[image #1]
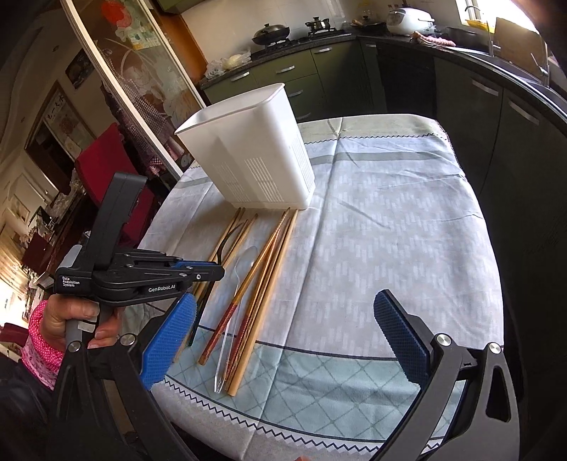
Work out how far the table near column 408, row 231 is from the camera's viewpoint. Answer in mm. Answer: 218 millimetres
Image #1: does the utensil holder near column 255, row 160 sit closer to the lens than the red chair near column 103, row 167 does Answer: yep
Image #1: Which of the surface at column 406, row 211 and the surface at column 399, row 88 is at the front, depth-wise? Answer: the surface at column 406, row 211
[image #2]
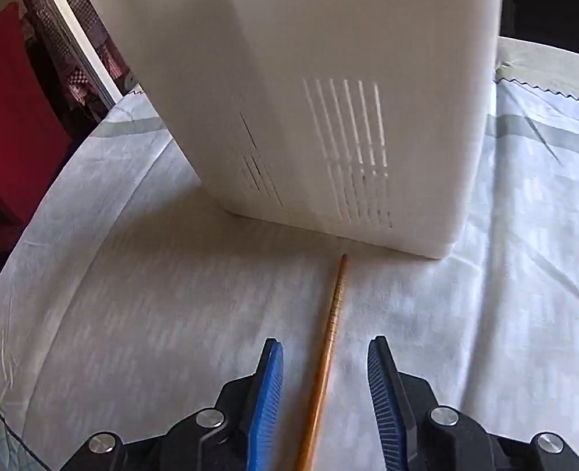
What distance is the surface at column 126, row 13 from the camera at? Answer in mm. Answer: 100 millimetres
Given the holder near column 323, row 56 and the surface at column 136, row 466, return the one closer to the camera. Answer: the surface at column 136, row 466
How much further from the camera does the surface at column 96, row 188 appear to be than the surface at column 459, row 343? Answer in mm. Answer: 145 millimetres
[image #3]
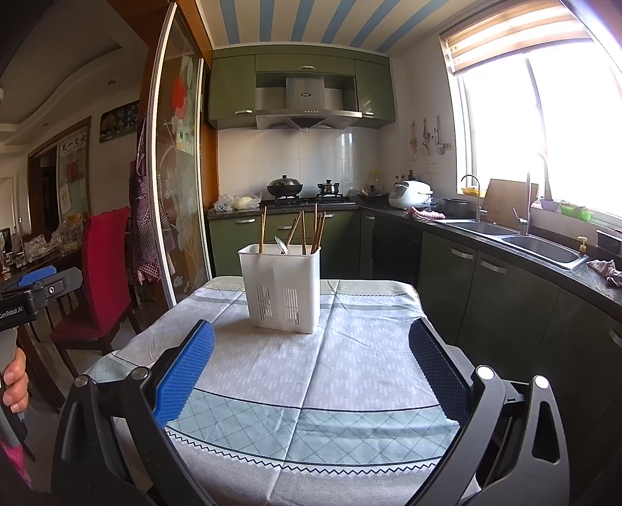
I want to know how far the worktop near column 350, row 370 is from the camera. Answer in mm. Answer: 336 millimetres
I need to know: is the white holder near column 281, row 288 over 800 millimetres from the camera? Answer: nope
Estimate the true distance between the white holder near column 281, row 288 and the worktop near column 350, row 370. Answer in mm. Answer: 182 millimetres
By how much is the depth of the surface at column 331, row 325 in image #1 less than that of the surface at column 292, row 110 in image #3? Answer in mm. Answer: 1550 millimetres
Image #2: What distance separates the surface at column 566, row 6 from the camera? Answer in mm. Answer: 665 millimetres
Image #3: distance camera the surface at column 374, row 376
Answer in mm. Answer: 319 millimetres
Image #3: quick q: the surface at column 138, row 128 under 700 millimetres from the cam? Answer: nope
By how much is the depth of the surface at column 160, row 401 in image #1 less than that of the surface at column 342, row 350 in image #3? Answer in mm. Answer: 194 millimetres
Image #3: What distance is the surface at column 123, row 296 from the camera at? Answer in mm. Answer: 1045 millimetres
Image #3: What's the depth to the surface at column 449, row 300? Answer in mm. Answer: 960 millimetres
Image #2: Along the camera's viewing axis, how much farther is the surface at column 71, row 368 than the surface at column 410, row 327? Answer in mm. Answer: 37 millimetres
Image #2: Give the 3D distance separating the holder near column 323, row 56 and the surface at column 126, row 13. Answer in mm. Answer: 74 millimetres
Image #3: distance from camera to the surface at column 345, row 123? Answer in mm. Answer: 2053 millimetres
